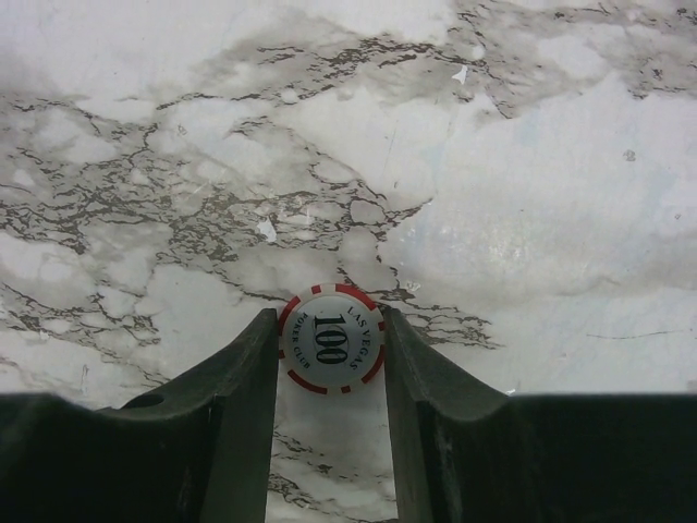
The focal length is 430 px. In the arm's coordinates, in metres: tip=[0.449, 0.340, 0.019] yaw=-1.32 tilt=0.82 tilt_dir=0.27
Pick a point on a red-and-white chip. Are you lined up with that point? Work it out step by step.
Red-and-white chip: at (332, 339)
Where the gripper would land if lowered straight down: (333, 320)
Error right in the picture ≈ -0.001 m
Error up in the picture ≈ -0.007 m
Picture right, in the arm's axes = (cos(yaw), sin(yaw)) = (cos(-1.32), sin(-1.32)) = (0.248, -0.969)
Picture up, in the arm's axes = (-sin(yaw), cos(yaw)) = (0.969, 0.248)
Move = error right × picture right + error up × picture up = -0.001 × (0.248, -0.969) + (-0.007) × (0.969, 0.248) = (-0.007, -0.001) m
Target = tip + move = (0.449, 0.340) + (-0.007, -0.001) = (0.442, 0.339) m
Length of the move = √((-0.007)² + (-0.001)²) = 0.007 m
Lined up (within 0.02 m)? 0.007 < 0.02, so yes
